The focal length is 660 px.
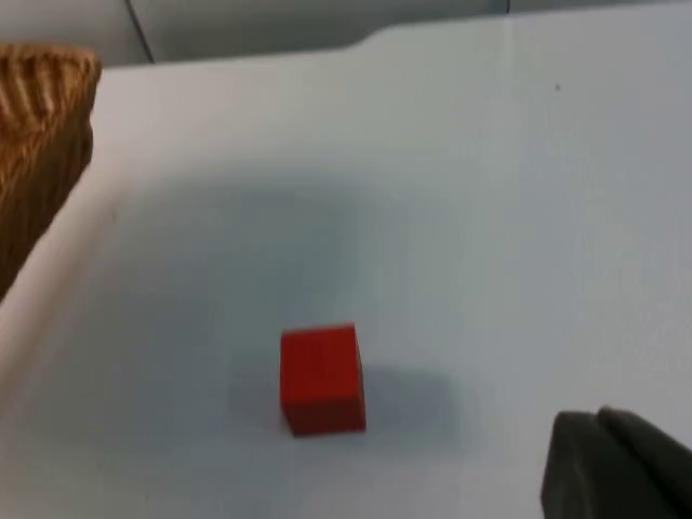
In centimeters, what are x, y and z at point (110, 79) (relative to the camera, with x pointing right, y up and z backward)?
(-25.4, 21.7, -72.3)

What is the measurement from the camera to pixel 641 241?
497 millimetres

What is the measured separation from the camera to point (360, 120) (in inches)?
24.58

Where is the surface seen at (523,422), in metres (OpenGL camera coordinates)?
(0.115, -0.093, -0.425)

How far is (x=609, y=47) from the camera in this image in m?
0.637

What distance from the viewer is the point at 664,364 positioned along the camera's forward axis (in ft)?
1.429

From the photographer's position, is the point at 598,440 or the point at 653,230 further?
the point at 653,230

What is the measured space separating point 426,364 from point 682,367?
16.5 centimetres

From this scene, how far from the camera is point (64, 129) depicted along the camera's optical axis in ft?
1.453

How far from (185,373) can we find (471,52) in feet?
1.387

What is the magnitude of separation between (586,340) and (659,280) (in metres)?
0.075

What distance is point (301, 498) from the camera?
415mm

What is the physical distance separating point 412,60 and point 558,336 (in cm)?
34.5

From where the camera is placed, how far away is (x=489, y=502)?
39.9cm

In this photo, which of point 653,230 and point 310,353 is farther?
point 653,230

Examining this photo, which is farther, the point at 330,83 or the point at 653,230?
the point at 330,83

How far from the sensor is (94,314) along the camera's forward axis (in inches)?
20.78

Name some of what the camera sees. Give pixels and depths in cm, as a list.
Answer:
- cube (321,378): 40.3 cm
